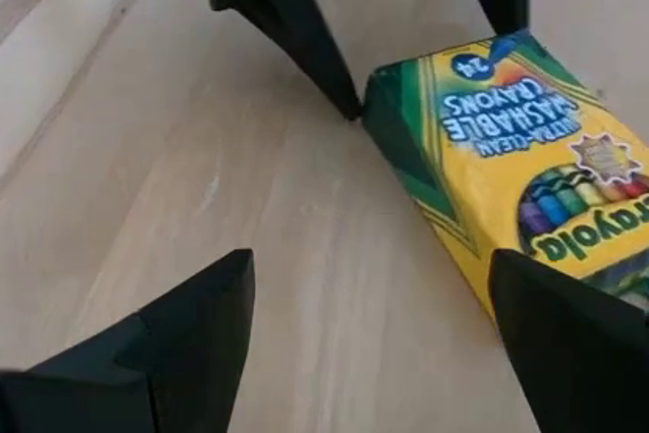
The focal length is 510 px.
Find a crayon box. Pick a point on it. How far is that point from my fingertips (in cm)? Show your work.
Where the fingertips would meet: pixel (372, 269), depth ≈ 10.9 cm
Crayon box: pixel (533, 178), depth ≈ 15.4 cm
Ahead = object depth - fingertip depth = 15.4 - 10.9 = 4.5 cm
Right of the fingertips ≈ 5.3 cm
Down from the fingertips ≈ -2.0 cm
Total distance = sqrt(ahead^2 + right^2 + down^2) = sqrt(4.5^2 + 5.3^2 + (-2.0)^2) = 7.2 cm
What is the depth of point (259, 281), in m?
0.161
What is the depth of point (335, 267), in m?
0.165
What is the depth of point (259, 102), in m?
0.211
